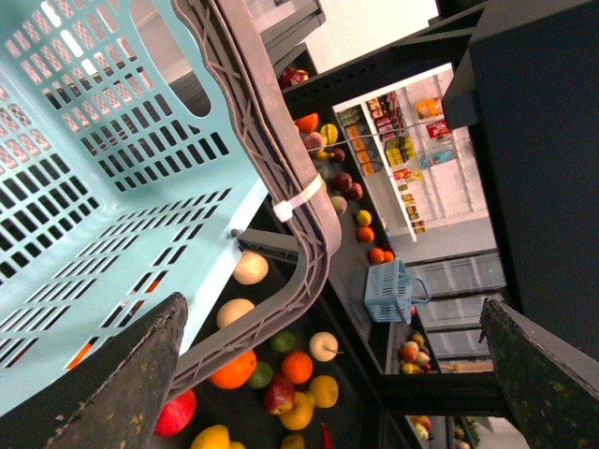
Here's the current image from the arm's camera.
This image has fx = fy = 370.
The teal basket @ column 112, row 169 — depth, in centimetres? Number only.
41.5
Distance of the grey handle @ column 281, row 160 from the lens, in centimetres? Number only.
17.3
Need to know the nearer one: the spot at pixel column 91, row 325 or the spot at pixel column 31, row 236.
spot at pixel column 91, row 325
How much distance lies between the teal basket @ column 112, row 169 and the spot at pixel column 31, row 236, point to point, in centimetres? Number only.
10.8
How much distance separates the camera from the spot at pixel column 520, row 305, in centimetres? Number only.
43.7
Distance of the spot at pixel column 136, row 257 from the lens, in centimetres? Number only.
32.1
Is the spot at pixel column 557, row 122 more in the foreground than the spot at pixel column 272, row 383?
yes
